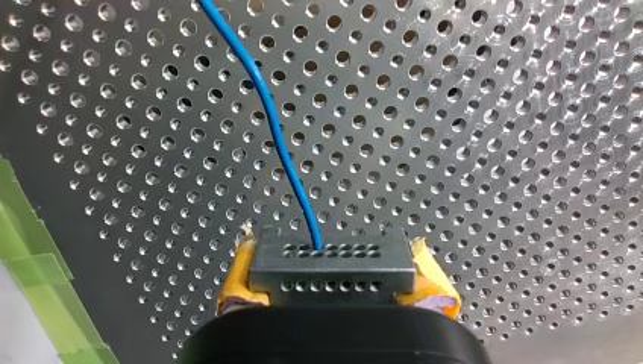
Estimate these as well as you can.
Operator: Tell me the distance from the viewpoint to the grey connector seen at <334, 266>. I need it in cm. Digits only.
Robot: 11.3
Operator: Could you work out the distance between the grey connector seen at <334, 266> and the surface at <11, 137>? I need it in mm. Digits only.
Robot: 269
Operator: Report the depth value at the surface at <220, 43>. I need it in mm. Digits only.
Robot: 264
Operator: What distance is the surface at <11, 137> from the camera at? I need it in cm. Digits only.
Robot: 28.6
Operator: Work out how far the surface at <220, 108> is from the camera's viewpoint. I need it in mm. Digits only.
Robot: 281
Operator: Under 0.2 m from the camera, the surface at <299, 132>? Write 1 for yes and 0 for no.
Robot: 0
